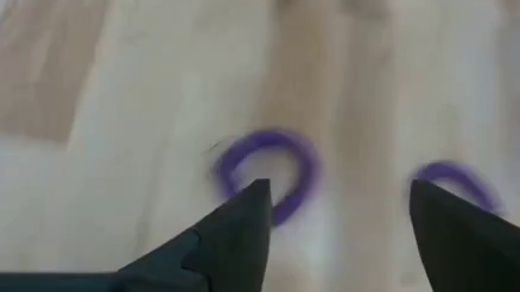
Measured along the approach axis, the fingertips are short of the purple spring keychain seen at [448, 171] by 10.5 cm.
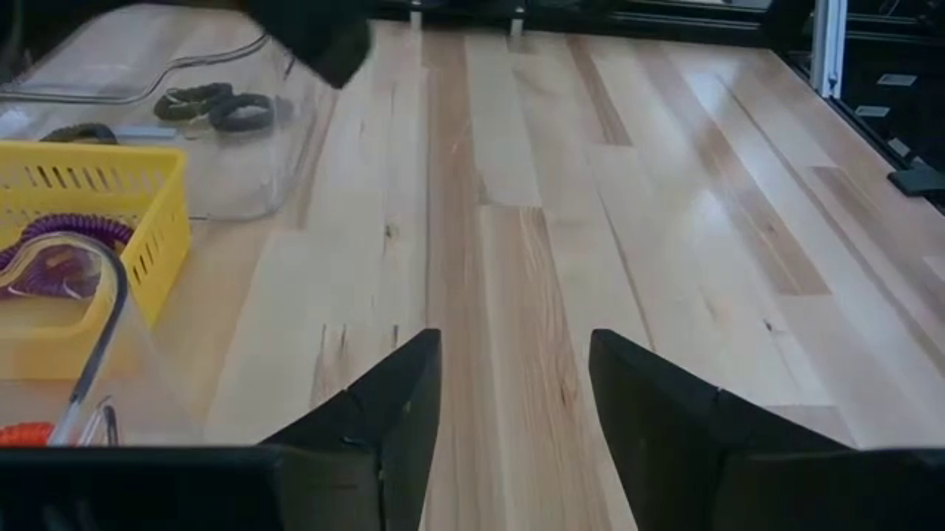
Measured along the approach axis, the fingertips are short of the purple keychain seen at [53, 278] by 12.6 cm.
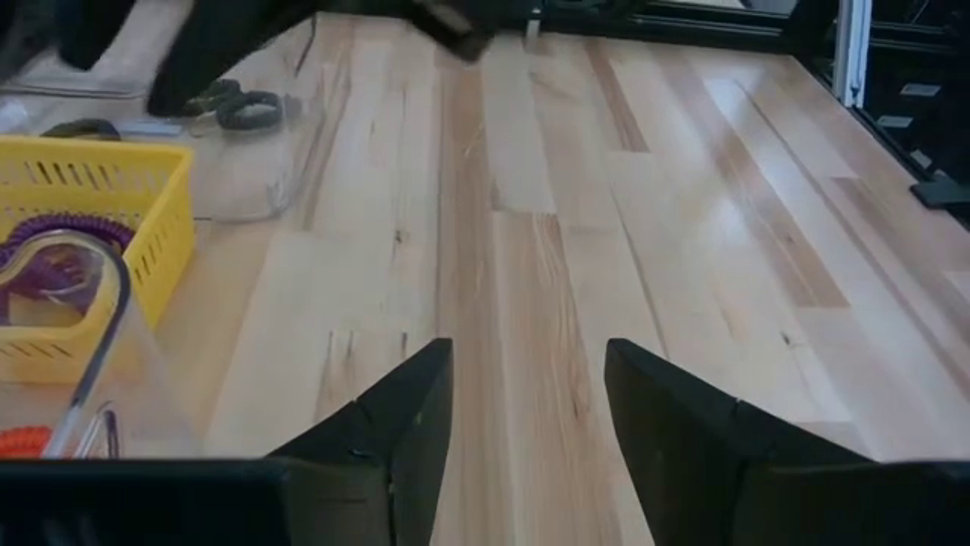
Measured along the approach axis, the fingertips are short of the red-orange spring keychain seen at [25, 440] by 6.4 cm.
